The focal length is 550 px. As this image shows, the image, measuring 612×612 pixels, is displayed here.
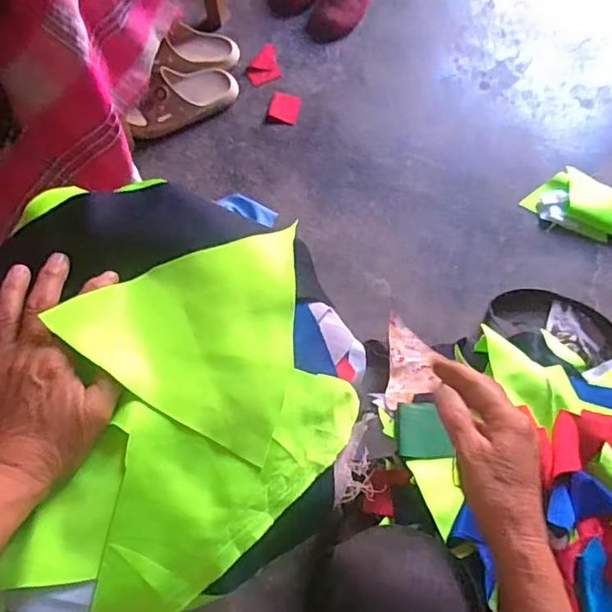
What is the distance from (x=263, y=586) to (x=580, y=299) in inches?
26.11

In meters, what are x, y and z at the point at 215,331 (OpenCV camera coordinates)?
(-0.066, 0.019, 0.402)

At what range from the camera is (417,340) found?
86.3 centimetres

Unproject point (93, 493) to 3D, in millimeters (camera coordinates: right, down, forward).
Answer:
(-140, 124, 365)

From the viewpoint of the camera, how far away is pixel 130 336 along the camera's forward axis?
0.388 metres

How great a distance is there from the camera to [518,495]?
0.365 meters

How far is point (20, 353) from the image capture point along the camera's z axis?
0.366m

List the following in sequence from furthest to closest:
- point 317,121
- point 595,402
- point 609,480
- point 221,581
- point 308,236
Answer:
point 317,121, point 308,236, point 595,402, point 609,480, point 221,581

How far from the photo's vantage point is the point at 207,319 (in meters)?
0.405

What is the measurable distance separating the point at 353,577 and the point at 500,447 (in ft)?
0.427

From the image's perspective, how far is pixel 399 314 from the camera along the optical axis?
0.887 meters

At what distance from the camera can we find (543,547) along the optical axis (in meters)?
0.359

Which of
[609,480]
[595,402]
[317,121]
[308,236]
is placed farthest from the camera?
[317,121]

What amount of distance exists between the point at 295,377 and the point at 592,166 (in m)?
0.873

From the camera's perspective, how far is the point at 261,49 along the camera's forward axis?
1041 millimetres

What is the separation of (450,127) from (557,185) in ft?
0.710

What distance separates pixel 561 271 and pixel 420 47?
517 millimetres

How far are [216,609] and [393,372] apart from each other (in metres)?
0.394

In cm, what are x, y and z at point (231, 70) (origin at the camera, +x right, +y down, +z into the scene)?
(-13.5, -42.9, 100.8)

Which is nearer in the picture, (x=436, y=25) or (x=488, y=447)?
(x=488, y=447)

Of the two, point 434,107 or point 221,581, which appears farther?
point 434,107

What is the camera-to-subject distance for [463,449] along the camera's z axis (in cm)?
38.6
